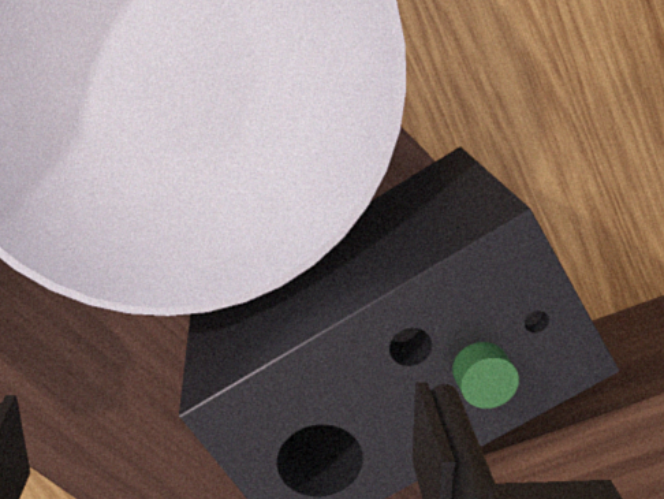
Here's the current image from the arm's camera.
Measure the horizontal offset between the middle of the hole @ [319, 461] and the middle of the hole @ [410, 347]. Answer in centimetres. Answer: 5 cm
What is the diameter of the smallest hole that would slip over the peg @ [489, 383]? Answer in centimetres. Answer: 2 cm
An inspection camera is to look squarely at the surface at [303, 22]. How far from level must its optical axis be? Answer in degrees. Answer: 51°
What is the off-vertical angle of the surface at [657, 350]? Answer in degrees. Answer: 0°
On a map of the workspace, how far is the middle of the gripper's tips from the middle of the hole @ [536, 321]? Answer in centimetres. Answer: 11 cm
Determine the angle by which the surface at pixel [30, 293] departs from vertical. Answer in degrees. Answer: 90°
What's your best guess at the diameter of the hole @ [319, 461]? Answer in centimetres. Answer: 3 cm
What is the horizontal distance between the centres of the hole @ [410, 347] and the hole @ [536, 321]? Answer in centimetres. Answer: 4 cm
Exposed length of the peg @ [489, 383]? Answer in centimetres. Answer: 1 cm
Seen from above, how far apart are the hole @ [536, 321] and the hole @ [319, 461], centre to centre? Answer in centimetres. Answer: 9 cm
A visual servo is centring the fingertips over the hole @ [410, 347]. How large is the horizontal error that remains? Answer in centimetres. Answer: 8 cm
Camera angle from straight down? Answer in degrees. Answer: 23°
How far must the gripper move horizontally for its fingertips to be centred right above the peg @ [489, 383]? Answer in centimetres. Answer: 10 cm
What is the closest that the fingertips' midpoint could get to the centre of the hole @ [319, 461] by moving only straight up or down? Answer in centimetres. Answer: 10 cm
